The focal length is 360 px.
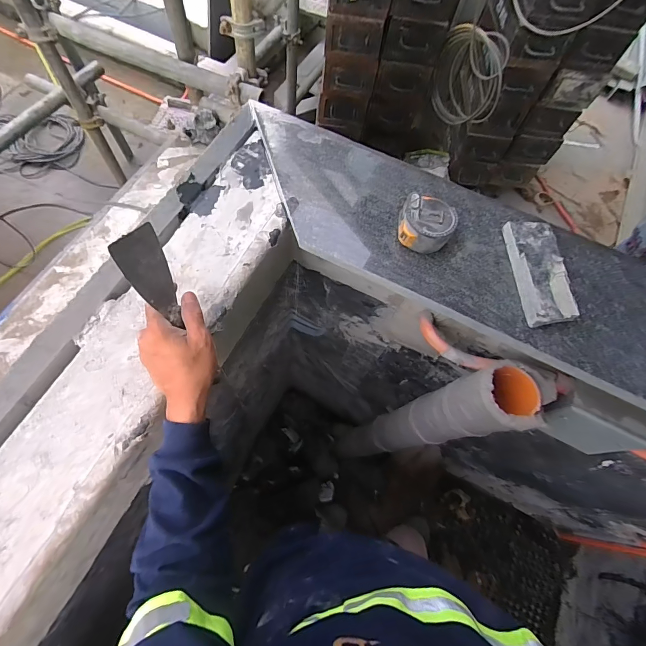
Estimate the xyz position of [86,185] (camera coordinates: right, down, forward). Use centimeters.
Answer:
(-125.7, -73.0, 185.5)

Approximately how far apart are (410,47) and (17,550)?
1842 millimetres

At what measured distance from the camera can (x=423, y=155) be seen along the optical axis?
6.810 ft

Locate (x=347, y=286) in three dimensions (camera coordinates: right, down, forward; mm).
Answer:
(42, -65, 645)

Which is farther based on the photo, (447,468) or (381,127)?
(381,127)

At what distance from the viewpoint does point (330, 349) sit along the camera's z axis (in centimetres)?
93.8

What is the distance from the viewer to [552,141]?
6.040ft

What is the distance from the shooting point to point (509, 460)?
101.8cm

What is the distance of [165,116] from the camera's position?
89.23 inches

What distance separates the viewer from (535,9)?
1.42 metres

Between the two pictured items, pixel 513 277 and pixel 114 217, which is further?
pixel 114 217

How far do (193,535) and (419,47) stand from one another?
177.0 centimetres

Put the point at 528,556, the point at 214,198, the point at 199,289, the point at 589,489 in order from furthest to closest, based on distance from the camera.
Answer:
the point at 528,556, the point at 589,489, the point at 214,198, the point at 199,289

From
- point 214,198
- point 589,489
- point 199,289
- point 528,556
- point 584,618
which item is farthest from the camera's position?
point 528,556

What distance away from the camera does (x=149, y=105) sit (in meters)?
2.33

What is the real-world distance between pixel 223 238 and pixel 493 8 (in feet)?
6.24

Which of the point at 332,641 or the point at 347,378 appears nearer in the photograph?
the point at 332,641

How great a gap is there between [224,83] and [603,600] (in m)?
1.93

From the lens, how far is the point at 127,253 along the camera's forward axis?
0.34 metres

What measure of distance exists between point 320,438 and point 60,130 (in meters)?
2.42

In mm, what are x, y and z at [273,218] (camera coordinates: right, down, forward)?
(-76, -155, 534)

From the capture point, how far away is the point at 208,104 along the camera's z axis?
106.8 centimetres

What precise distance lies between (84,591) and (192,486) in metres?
0.28
